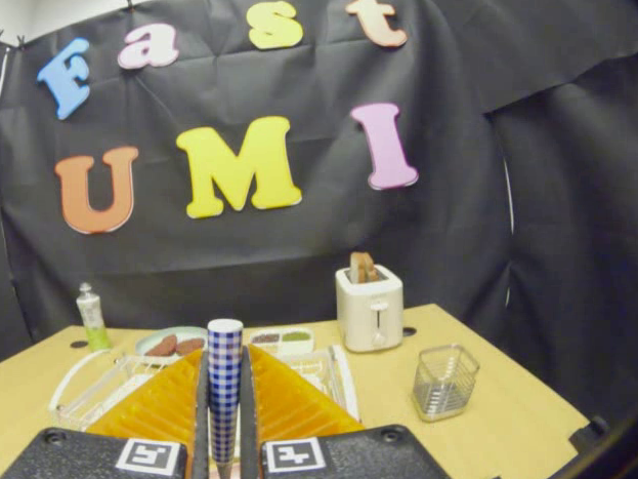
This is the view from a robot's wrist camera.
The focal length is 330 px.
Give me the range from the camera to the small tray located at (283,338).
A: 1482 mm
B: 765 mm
B
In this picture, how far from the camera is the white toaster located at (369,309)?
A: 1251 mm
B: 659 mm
B
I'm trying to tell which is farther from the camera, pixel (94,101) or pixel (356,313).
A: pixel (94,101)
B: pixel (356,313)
A
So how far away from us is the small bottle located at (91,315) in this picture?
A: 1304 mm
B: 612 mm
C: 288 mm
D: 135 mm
B
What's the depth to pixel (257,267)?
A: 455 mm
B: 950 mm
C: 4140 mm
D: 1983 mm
B
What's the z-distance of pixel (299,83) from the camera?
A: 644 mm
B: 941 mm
B
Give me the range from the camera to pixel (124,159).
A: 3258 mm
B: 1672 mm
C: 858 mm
C
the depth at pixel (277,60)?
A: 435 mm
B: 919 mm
B
